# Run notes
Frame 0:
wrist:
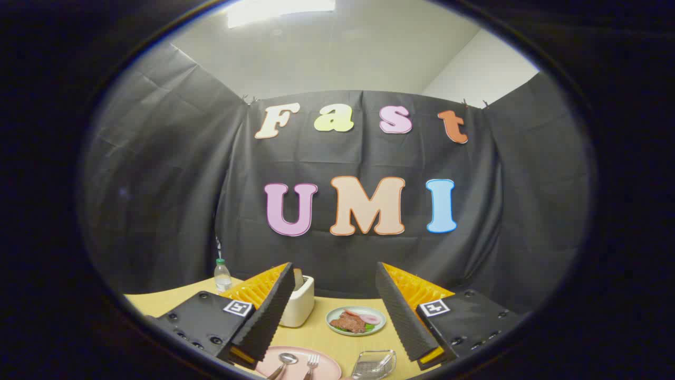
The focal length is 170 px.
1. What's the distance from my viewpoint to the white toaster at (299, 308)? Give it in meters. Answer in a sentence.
Its depth is about 0.392 m.
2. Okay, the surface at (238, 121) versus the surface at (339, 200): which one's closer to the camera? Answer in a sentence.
The closer one is the surface at (339, 200).
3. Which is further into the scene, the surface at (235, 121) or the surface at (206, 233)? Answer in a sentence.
My answer is the surface at (235, 121).
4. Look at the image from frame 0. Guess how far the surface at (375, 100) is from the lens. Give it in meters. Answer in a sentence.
I'd say 0.907 m.
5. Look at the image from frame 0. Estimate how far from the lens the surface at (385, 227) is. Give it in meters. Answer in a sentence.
I'd estimate 0.774 m.
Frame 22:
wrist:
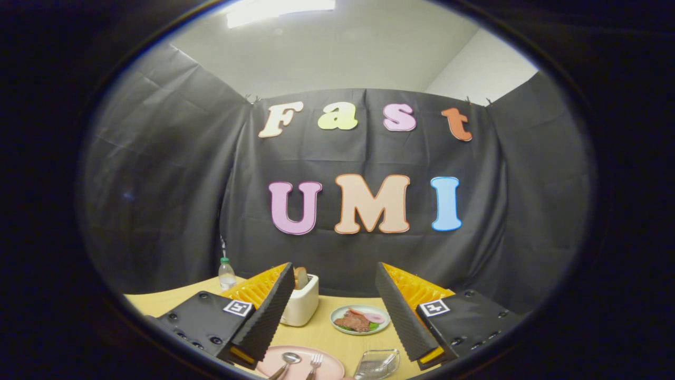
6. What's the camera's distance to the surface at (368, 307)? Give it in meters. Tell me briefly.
Depth: 0.517 m.
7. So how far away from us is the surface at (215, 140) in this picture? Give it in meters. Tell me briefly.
Around 0.852 m.
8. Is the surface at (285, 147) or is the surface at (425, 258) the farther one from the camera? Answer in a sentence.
The surface at (285, 147) is the farther one.
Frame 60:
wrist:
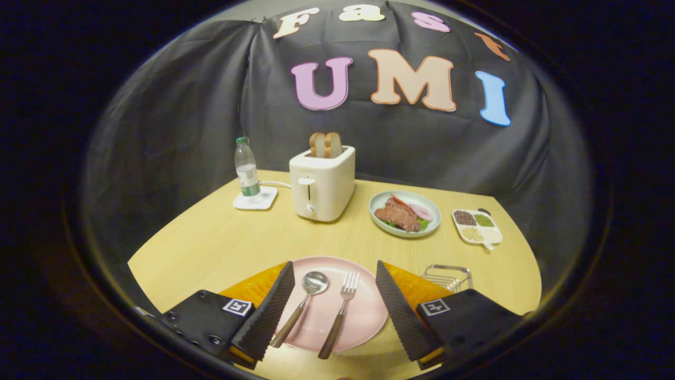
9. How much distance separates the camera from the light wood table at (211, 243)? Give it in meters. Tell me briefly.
Around 0.340 m.
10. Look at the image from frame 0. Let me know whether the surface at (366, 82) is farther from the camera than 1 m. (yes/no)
Yes
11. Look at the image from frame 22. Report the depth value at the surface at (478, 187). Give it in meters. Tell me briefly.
Roughly 0.711 m from the viewpoint.
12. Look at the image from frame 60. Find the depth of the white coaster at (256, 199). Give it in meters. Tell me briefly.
0.509 m from the camera.
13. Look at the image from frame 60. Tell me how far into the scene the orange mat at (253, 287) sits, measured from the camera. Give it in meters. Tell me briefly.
Roughly 0.087 m from the viewpoint.
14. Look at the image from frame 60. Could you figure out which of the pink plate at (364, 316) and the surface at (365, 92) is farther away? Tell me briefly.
The surface at (365, 92).
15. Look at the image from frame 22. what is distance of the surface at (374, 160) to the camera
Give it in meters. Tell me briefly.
Estimated at 0.831 m.
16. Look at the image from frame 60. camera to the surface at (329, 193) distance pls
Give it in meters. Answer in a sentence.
I'd say 0.397 m.
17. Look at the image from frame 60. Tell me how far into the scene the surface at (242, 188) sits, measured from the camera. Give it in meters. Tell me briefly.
0.485 m from the camera.
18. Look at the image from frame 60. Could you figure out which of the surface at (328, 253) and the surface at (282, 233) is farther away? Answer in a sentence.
I'd go with the surface at (282, 233).
